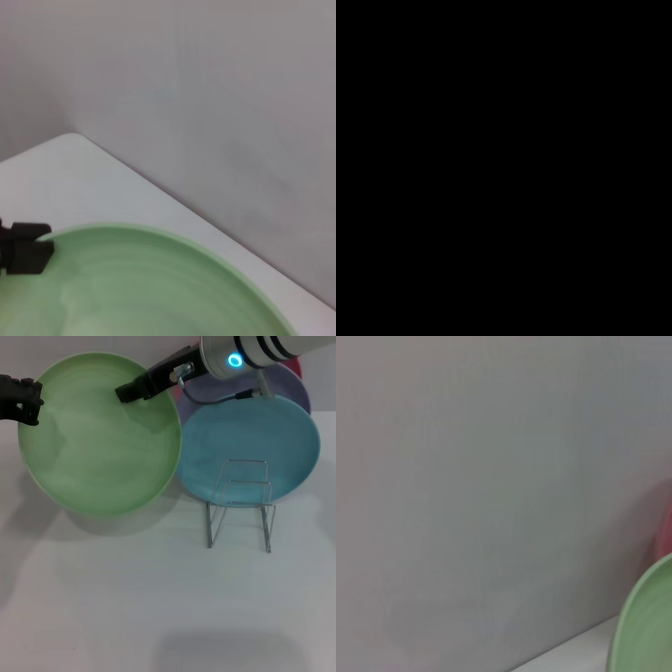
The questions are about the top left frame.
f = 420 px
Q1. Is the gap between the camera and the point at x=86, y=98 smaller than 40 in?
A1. Yes

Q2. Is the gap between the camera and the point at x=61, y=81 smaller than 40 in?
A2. Yes

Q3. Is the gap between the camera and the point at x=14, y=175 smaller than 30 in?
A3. Yes

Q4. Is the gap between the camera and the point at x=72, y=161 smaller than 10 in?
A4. No

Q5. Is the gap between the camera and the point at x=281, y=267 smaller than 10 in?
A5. No

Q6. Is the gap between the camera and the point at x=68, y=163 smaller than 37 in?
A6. Yes

